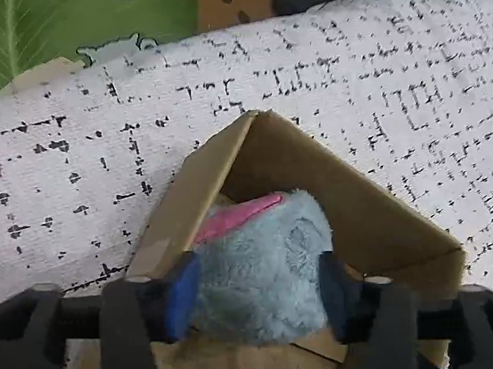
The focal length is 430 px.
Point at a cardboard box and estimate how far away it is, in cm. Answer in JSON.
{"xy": [262, 153], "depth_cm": 22.8}
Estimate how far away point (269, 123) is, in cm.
21.0
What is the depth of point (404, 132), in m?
0.384
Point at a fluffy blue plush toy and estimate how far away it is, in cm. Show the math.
Location: (258, 280)
Endpoints: (260, 344), (265, 210)
Apparent size = sqrt((265 - 260)^2 + (344 - 210)^2) = 134 px
True size ≈ 6.5 cm
Depth = focal length * true size / apparent size = 430 * 6.5 / 134 = 20.9 cm
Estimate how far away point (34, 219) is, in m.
0.217
